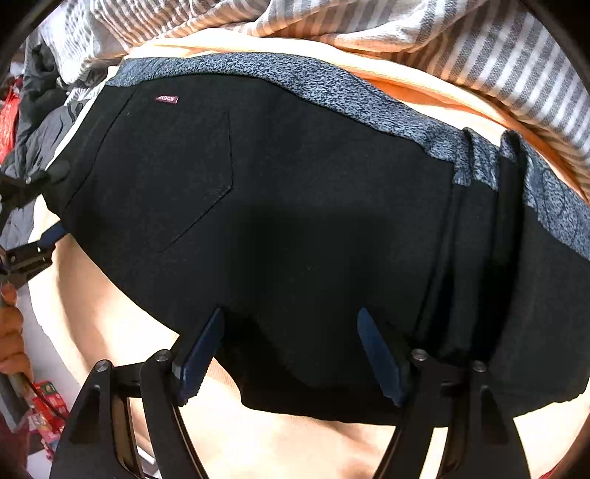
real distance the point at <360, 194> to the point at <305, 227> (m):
0.034
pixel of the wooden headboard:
Not found.
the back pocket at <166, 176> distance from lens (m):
0.129
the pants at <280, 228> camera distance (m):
0.121
